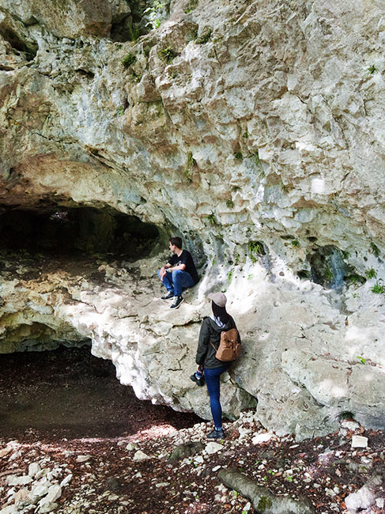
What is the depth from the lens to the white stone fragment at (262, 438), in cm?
342.4
